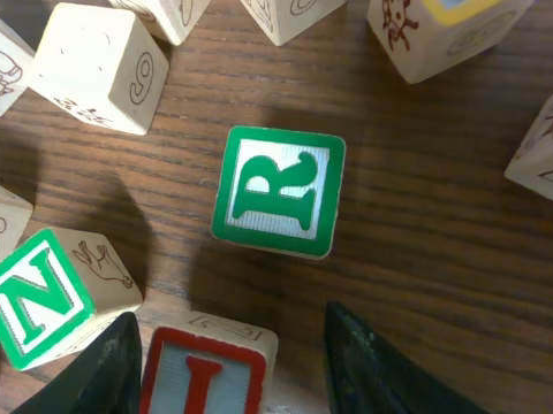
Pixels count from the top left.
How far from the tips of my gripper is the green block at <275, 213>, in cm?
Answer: 3.6 cm
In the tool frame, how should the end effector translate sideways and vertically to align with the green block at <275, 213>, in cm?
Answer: right: 1.3 cm, up: 3.1 cm
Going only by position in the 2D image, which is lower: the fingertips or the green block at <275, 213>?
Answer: the fingertips
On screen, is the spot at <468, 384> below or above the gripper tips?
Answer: below
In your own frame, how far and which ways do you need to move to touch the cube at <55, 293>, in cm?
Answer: left: 4.5 cm, up: 0.7 cm, forward: 1.0 cm
